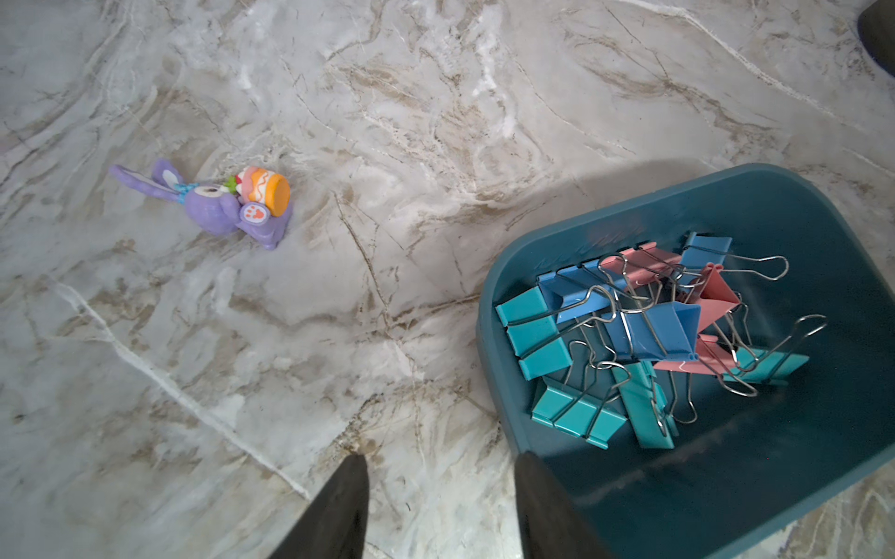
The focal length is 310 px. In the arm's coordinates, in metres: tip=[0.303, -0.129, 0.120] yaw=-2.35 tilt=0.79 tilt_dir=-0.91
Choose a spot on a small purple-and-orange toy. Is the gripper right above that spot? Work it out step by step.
Small purple-and-orange toy: at (228, 203)
Where the gripper would land: (421, 429)
Offset right in the picture ~ -0.118 m
Offset up in the picture ~ 0.121 m
Picture right, in the arm's axes = (cos(yaw), sin(yaw)) = (cos(-2.35), sin(-2.35)) = (-0.703, -0.711)
Picture up, in the arm's axes = (-sin(yaw), cos(yaw)) = (0.711, -0.703)
Move = offset right * picture right + offset up * picture up = -0.118 * (-0.703, -0.711) + 0.121 * (0.711, -0.703) = (0.169, -0.001) m
New position = tip + move = (0.303, -0.129) + (0.169, -0.001) = (0.472, -0.130) m
Length of the move = sqrt(0.169**2 + (-0.001)**2) = 0.169 m
Lined up (within 0.02 m)? 0.169 >= 0.02, so no
